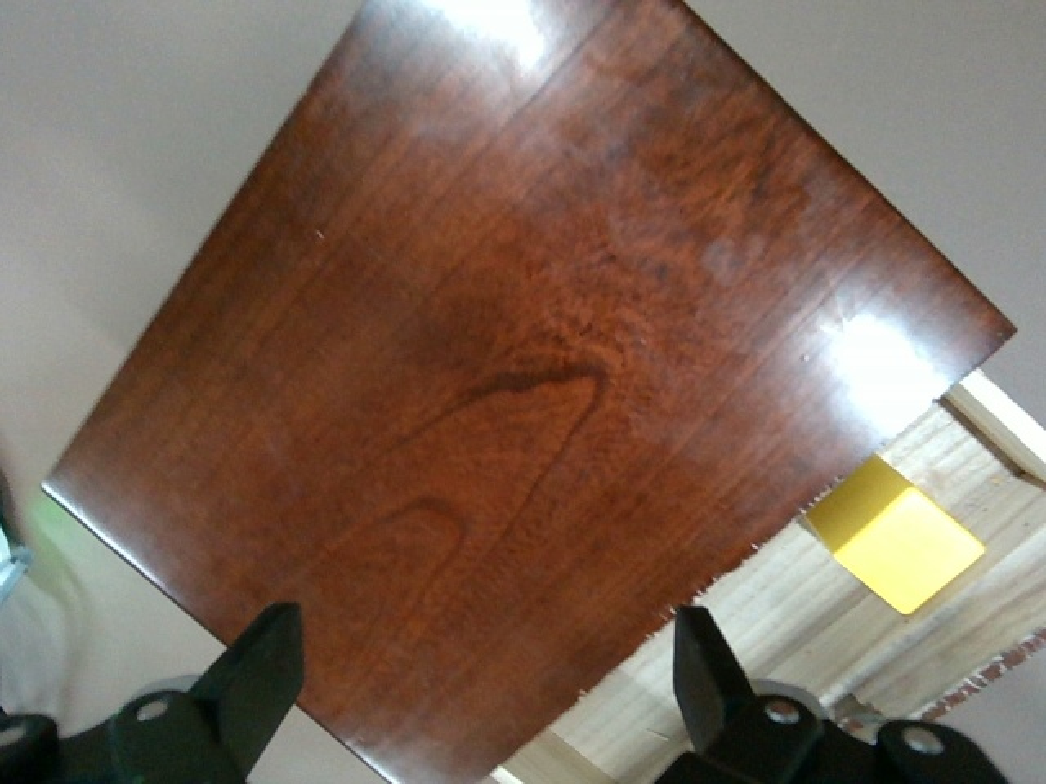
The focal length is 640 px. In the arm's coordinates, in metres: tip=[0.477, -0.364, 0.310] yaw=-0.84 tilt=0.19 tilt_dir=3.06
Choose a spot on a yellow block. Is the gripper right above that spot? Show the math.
Yellow block: pixel (899, 543)
Where the gripper would land: (538, 490)
Offset right in the image ≈ 0.164 m
Offset up in the image ≈ -0.037 m
Image right, in the arm's axes = (cos(yaw), sin(yaw)) = (cos(-0.84), sin(-0.84)) = (0.667, -0.745)
Image up, in the arm's axes = (-sin(yaw), cos(yaw)) = (0.745, 0.667)
Move = offset right * image right + offset up * image up = 0.164 * (0.667, -0.745) + (-0.037) * (0.745, 0.667) = (0.082, -0.147) m
Goal = tip + move = (0.477, -0.364) + (0.082, -0.147) = (0.559, -0.511) m
Length of the move = sqrt(0.082^2 + (-0.147)^2) = 0.168 m
Lined up (within 0.02 m)? 0.168 >= 0.02, so no
